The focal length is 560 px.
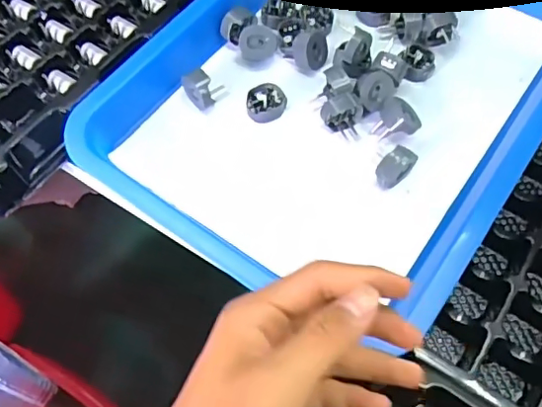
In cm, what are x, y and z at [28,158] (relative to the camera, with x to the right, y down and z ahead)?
(-16.8, -3.1, 38.6)

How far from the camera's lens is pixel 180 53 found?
417 millimetres

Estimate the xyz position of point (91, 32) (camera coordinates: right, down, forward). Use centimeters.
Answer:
(-13.5, -12.9, 42.2)

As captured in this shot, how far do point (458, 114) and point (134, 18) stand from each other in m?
0.257

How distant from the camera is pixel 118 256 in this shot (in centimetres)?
106.2

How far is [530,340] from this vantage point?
338 millimetres

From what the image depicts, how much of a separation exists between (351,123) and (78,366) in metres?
0.798

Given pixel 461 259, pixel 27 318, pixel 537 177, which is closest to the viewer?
pixel 461 259

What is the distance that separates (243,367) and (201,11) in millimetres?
287

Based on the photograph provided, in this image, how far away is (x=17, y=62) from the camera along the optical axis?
0.407 meters

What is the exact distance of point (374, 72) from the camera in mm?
402

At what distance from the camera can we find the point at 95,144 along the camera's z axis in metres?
0.372

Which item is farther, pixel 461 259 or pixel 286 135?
pixel 286 135

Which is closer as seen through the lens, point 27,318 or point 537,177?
point 537,177

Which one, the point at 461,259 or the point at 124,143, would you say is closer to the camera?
the point at 461,259

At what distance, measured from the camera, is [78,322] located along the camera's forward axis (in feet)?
3.377

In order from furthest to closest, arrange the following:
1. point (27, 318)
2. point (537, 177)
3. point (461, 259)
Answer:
point (27, 318), point (537, 177), point (461, 259)

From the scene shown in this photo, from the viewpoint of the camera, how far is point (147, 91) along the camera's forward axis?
0.406 metres

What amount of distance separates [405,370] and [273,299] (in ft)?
0.231

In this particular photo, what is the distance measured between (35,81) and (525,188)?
35.3 centimetres

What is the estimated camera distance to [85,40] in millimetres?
419

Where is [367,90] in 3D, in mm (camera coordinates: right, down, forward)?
(69, -81, 400)

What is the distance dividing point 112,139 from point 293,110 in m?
0.132
